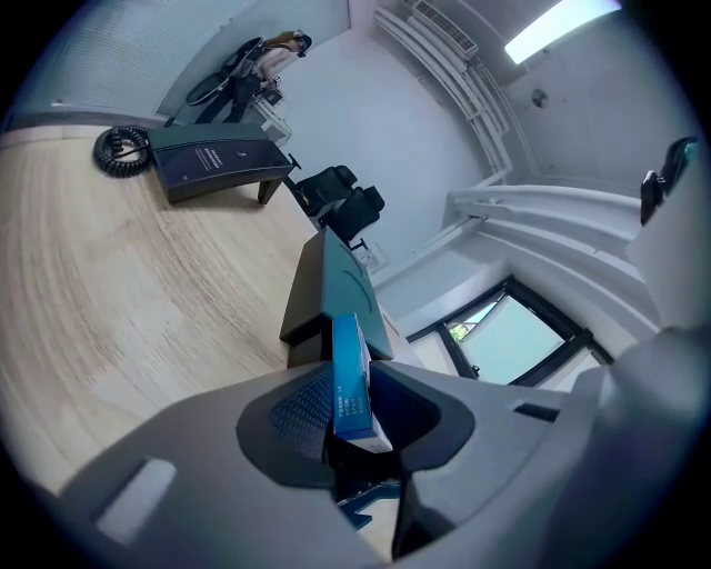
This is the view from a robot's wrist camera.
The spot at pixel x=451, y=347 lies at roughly 1.29 meters from the camera.
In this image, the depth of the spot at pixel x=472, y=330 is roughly 1.49 meters.
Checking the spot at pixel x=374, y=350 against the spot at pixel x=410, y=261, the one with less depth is the spot at pixel x=374, y=350.
